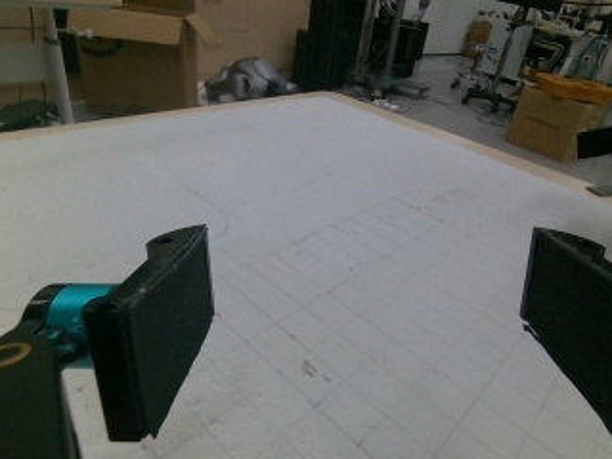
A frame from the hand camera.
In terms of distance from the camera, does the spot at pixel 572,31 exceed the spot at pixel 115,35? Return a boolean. true
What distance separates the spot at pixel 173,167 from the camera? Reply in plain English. Along the camera's viewing axis, the spot at pixel 173,167 is 0.359 m out.
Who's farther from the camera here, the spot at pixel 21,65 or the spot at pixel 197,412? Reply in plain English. Out of the spot at pixel 21,65 and the spot at pixel 197,412, the one further from the camera is the spot at pixel 21,65.
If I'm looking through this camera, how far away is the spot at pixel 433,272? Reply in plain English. Along the camera's viewing axis, the spot at pixel 433,272 is 0.270 m out.
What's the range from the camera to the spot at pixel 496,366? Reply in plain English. Relative to the camera, the spot at pixel 496,366 sits at a depth of 0.207 m.
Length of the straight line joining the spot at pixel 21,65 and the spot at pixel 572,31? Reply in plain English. The distance of the spot at pixel 21,65 from the spot at pixel 572,31 is about 3.736 m.
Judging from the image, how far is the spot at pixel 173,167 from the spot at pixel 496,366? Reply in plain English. The spot at pixel 496,366 lies at a distance from the spot at pixel 173,167 of about 0.287 m.
